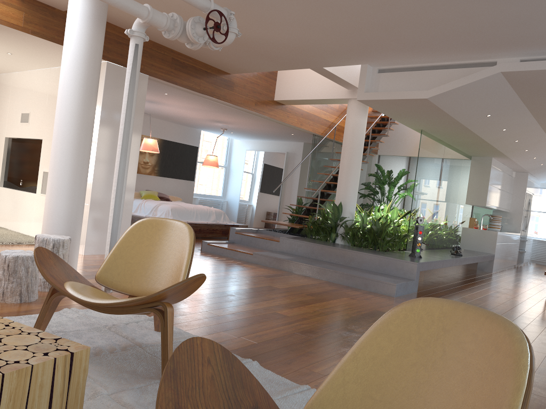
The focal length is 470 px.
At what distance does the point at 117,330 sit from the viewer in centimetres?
289

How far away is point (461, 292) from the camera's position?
6.27 meters

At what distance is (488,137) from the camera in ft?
24.3

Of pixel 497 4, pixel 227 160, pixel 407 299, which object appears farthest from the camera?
pixel 227 160

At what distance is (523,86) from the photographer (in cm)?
528

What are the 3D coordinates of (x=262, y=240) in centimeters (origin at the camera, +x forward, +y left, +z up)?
(723, 17, -56)

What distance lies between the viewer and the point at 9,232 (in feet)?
20.7

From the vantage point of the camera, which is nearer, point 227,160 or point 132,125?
point 132,125

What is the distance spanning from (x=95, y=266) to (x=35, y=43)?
2.48 meters

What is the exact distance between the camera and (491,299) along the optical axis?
19.9 ft

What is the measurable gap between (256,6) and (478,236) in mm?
7036

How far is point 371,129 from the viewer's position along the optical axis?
9.13 meters

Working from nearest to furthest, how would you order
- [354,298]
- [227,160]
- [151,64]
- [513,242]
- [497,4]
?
[497,4], [354,298], [151,64], [513,242], [227,160]

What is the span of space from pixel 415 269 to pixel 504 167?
5832 mm

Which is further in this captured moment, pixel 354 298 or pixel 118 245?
pixel 354 298

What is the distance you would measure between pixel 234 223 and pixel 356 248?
3747mm

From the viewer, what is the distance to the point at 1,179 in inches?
272

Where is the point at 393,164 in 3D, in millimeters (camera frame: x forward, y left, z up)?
(11312, -2877, 950)

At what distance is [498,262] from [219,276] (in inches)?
265

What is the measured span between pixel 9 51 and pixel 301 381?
5.29m

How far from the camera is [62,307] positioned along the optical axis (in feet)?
10.9

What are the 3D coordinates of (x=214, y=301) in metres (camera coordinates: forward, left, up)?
(4.05, 0.50, -0.83)

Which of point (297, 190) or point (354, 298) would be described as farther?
point (297, 190)
